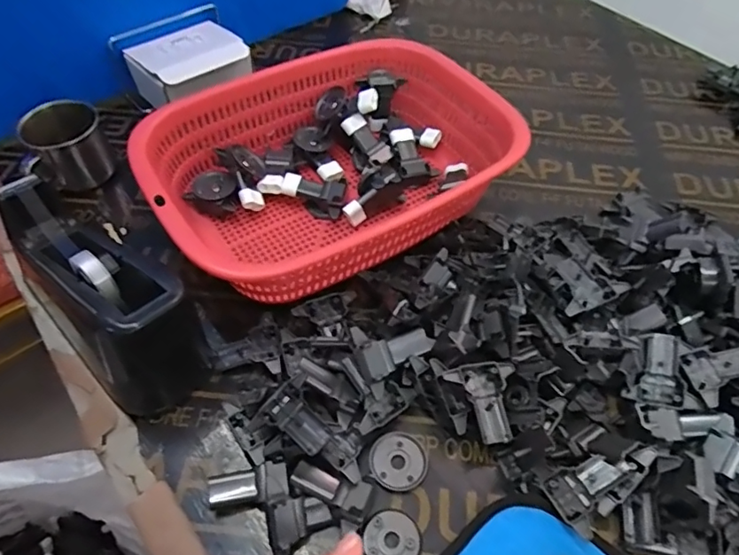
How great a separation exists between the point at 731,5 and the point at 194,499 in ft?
3.464

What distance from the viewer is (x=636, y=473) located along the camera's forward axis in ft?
1.241

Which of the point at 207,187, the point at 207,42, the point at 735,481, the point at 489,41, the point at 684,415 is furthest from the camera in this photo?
the point at 489,41

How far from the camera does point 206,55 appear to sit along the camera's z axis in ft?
2.046

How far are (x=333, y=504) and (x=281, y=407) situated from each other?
0.082 metres

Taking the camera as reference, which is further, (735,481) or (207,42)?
(207,42)

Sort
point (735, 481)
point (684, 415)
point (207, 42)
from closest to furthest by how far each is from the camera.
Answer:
point (735, 481), point (684, 415), point (207, 42)

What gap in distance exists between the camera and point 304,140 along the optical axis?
56.9cm

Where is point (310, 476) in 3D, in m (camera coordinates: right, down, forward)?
(-0.043, 0.144, 0.384)

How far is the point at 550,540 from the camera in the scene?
0.370 metres

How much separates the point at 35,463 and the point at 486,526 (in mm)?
460

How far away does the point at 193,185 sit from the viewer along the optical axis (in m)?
0.541

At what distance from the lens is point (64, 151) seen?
20.86 inches

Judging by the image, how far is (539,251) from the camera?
1.696 feet

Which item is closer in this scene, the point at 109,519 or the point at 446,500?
the point at 446,500

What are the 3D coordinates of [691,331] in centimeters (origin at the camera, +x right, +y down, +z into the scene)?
(26.4, 4.4, 43.4)

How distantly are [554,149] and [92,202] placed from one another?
0.533 metres

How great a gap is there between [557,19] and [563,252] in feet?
1.611

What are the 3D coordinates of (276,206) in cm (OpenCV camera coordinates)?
(-9.6, -7.4, 54.9)

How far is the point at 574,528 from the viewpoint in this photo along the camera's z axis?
368 mm

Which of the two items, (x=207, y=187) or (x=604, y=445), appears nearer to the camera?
(x=604, y=445)

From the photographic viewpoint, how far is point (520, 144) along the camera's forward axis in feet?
1.622

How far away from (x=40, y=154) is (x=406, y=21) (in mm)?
547
